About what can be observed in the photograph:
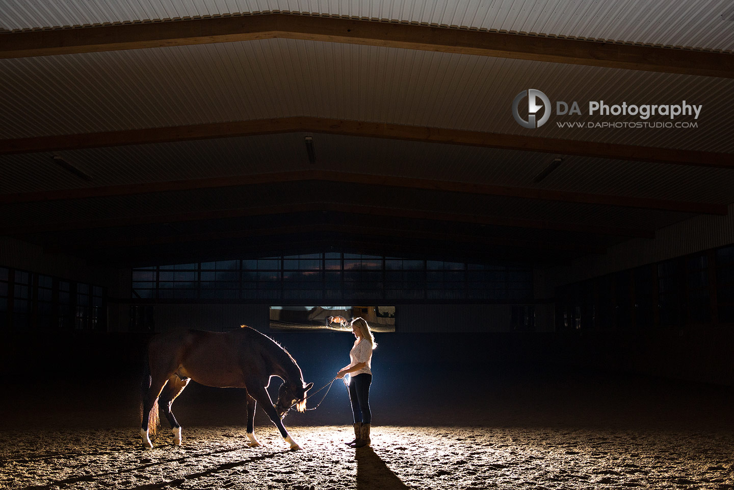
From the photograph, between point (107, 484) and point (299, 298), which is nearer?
point (107, 484)

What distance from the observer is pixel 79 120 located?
436 inches

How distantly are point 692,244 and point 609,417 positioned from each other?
9.58m

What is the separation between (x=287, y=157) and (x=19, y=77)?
6.36 metres

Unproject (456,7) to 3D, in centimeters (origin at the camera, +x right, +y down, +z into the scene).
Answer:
(111, -295, 762)

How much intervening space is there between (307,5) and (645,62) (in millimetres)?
4511

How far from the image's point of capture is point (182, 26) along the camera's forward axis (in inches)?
317

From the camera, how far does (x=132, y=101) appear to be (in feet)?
34.3

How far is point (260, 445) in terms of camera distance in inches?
282

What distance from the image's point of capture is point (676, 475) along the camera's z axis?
5684 millimetres

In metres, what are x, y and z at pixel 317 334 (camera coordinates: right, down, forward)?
(-2.06, 3.74, 25.66)

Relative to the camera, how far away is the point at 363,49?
354 inches

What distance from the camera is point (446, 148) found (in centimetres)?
1321

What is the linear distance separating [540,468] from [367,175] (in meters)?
10.8

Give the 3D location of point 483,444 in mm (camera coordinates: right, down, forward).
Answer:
(1385, 2367, 7289)

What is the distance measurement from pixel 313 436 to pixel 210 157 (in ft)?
26.2

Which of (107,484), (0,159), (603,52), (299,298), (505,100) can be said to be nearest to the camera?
(107,484)

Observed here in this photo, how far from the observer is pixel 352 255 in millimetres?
29375

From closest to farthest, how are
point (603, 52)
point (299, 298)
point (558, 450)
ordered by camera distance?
point (558, 450), point (603, 52), point (299, 298)

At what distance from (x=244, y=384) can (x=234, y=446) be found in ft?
2.44

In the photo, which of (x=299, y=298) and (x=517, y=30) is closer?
(x=517, y=30)

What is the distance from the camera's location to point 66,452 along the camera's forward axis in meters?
6.79

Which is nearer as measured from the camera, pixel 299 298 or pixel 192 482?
pixel 192 482
